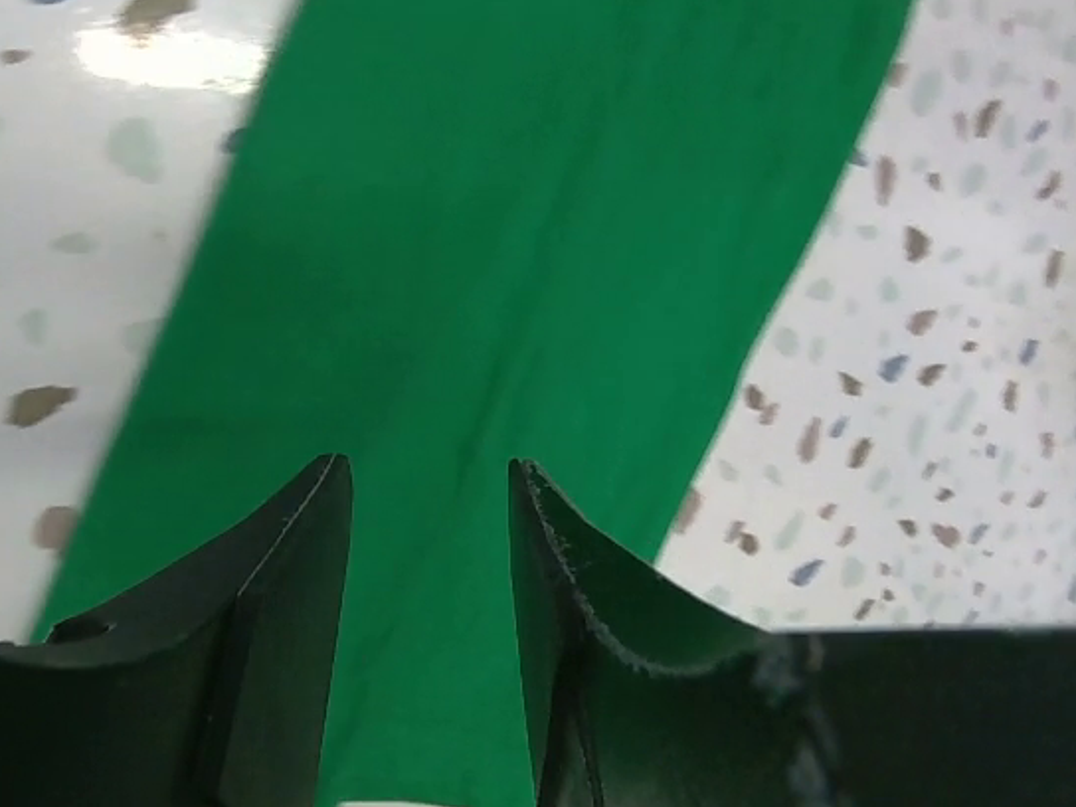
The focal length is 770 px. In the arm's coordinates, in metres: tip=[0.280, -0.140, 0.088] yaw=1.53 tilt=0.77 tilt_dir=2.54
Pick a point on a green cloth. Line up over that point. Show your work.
Green cloth: pixel (568, 91)
Going straight down, the gripper lands at: (309, 378)
Error right in the image: about 0.085 m
Error up in the image: about 0.082 m
Image right, in the arm's axes = (cos(yaw), sin(yaw)) = (cos(1.53), sin(1.53)) = (0.041, 0.999)
Image up, in the arm's axes = (-sin(yaw), cos(yaw)) = (-0.999, 0.041)
Move = error right * image right + error up * image up = 0.085 * (0.041, 0.999) + 0.082 * (-0.999, 0.041) = (-0.078, 0.088) m
Goal = tip + move = (0.280, -0.140) + (-0.078, 0.088) = (0.202, -0.052) m
Length of the move = sqrt((-0.078)^2 + 0.088^2) = 0.118 m
Lined up before moving (within 0.02 m)? 0.118 >= 0.02, so no
